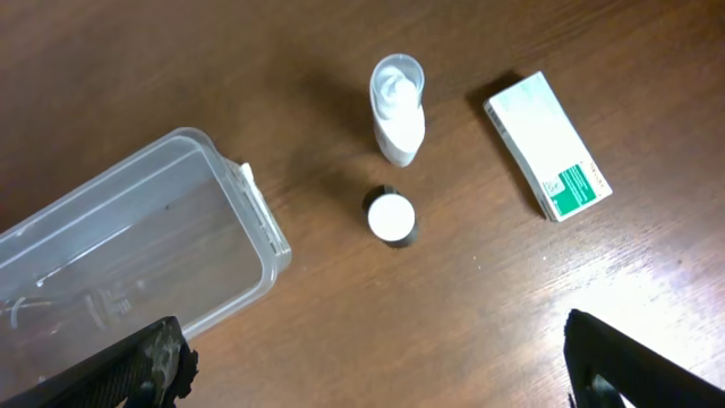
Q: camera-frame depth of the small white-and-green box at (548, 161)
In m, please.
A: 0.310
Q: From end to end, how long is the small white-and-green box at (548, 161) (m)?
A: 0.121
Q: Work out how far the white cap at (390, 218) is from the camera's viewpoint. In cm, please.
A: 23.5
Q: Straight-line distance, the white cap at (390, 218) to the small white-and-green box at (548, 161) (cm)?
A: 16.6
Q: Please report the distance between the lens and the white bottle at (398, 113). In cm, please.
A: 23.3
